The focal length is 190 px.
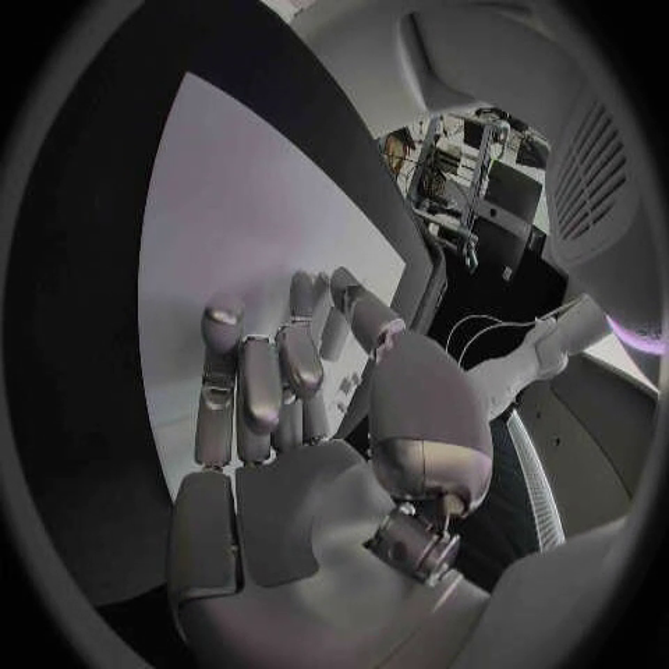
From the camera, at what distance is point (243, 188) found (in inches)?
3.44

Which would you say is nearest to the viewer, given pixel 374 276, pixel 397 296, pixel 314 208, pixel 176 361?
pixel 176 361

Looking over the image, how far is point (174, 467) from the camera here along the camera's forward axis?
0.379 ft

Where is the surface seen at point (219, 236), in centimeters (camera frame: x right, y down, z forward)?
(-6.2, -4.4, 9.0)

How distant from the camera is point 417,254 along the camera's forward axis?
39.6 cm

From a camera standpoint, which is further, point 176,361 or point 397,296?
point 397,296

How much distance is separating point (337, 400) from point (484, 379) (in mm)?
330

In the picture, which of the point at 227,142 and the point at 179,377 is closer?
the point at 227,142

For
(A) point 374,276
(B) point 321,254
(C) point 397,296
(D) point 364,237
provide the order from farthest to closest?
1. (C) point 397,296
2. (A) point 374,276
3. (D) point 364,237
4. (B) point 321,254

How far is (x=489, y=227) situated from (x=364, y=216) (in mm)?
1233

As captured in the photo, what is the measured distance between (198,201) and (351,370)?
0.307 meters

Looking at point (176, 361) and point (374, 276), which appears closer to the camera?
point (176, 361)

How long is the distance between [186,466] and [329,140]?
0.251 m

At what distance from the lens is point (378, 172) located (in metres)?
0.169

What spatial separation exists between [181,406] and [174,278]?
0.077 meters

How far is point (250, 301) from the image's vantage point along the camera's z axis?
12.4 centimetres

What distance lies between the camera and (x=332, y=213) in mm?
146

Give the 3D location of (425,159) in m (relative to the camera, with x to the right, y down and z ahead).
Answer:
(0.558, -0.802, 0.822)

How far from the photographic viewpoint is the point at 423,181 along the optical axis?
918 mm

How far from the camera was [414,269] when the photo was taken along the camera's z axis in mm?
422

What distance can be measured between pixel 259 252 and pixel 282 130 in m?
0.065

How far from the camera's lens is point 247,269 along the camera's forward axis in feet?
0.369

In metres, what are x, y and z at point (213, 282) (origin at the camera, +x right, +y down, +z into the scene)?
(-0.069, -0.024, 0.098)
